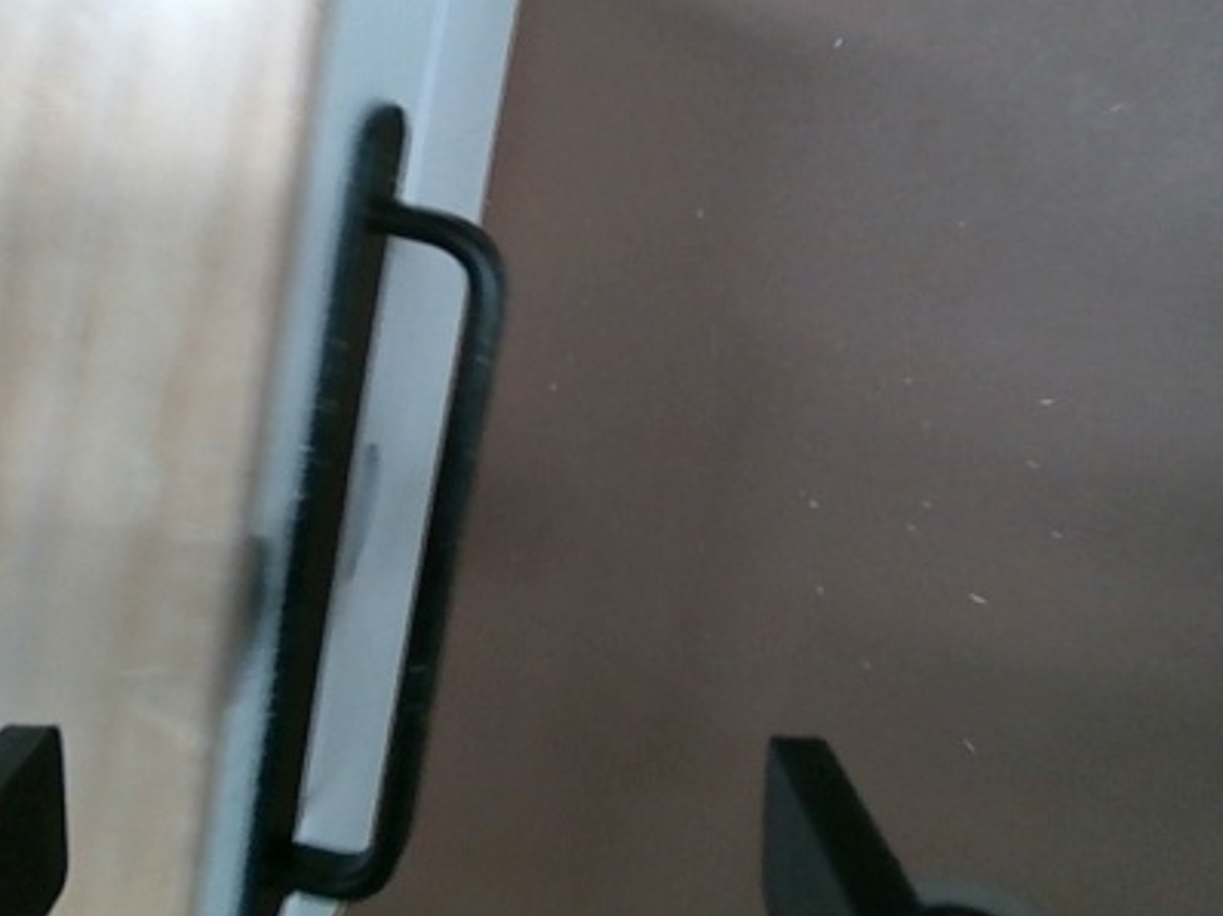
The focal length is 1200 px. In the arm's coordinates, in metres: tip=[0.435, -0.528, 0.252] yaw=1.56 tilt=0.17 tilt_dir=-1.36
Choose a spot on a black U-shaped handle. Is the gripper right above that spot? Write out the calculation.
Black U-shaped handle: at (287, 865)
Going straight down, the gripper lands at: (589, 437)
Error right in the picture ≈ -0.052 m
Error up in the picture ≈ -0.064 m
Picture right, in the arm's axes = (cos(yaw), sin(yaw)) = (cos(1.56), sin(1.56)) = (0.011, 1.000)
Picture up, in the arm's axes = (-sin(yaw), cos(yaw)) = (-1.000, 0.011)
Move = error right × picture right + error up × picture up = -0.052 × (0.011, 1.000) + (-0.064) × (-1.000, 0.011) = (0.063, -0.053) m
Goal = tip + move = (0.435, -0.528) + (0.063, -0.053) = (0.498, -0.581) m
Distance to move = √(0.063² + (-0.053)²) = 0.082 m
Lined up (within 0.02 m)? 0.082 ≥ 0.02, so no
